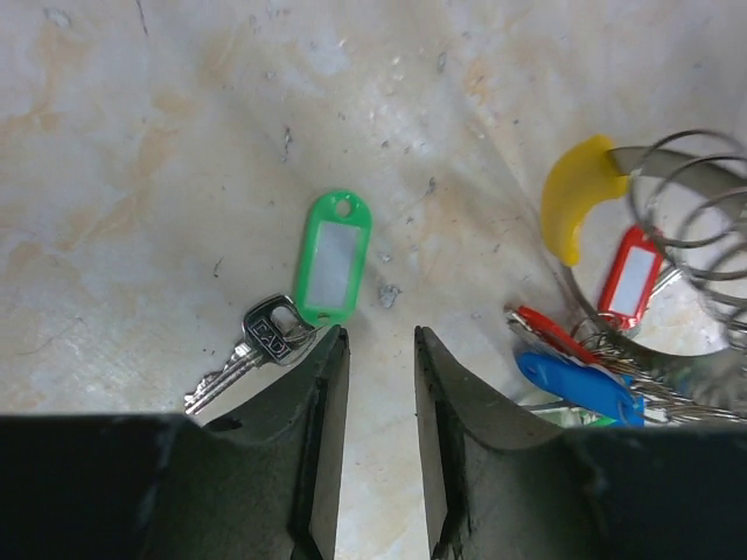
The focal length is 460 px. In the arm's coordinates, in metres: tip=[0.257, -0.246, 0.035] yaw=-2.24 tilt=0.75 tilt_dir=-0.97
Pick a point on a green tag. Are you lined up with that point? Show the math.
Green tag: pixel (339, 230)
Where the gripper would land, going straight down: (366, 321)
Error right in the image ≈ -0.010 m
Error up in the image ≈ 0.035 m
Image right, in the arm's axes = (cos(yaw), sin(yaw)) = (cos(-2.24), sin(-2.24)) = (-0.620, -0.784)
Image up, in the arm's axes = (-sin(yaw), cos(yaw)) = (0.784, -0.620)
Move = error right · image right + error up · image up = -0.010 · (-0.620, -0.784) + 0.035 · (0.784, -0.620) = (0.034, -0.014) m
Target = tip + move = (0.257, -0.246) + (0.034, -0.014) = (0.291, -0.260) m
Length of the move = √(0.034² + (-0.014)²) = 0.037 m
Lined up (within 0.02 m)? 0.037 ≥ 0.02, so no
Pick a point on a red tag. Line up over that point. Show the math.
Red tag: pixel (626, 294)
Where the gripper would land, going straight down: (366, 321)
Error right in the image ≈ 0.121 m
Error up in the image ≈ 0.003 m
Image right, in the arm's axes = (cos(yaw), sin(yaw)) = (cos(-2.24), sin(-2.24)) = (-0.620, -0.784)
Image up, in the arm's axes = (-sin(yaw), cos(yaw)) = (0.784, -0.620)
Move = error right · image right + error up · image up = 0.121 · (-0.620, -0.784) + 0.003 · (0.784, -0.620) = (-0.073, -0.097) m
Target = tip + move = (0.257, -0.246) + (-0.073, -0.097) = (0.184, -0.343) m
Length of the move = √((-0.073)² + (-0.097)²) = 0.121 m
Lined up already (within 0.02 m)? 0.121 ≥ 0.02, so no
